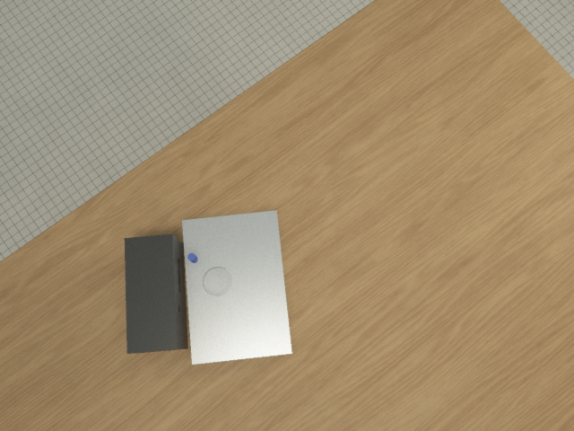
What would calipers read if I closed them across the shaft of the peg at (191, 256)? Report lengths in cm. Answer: Around 1.0 cm
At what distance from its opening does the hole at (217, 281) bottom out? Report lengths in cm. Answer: Around 1.1 cm
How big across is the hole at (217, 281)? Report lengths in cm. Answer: Around 4.1 cm
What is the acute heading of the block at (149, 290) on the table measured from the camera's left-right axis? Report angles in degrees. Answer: Around 85°
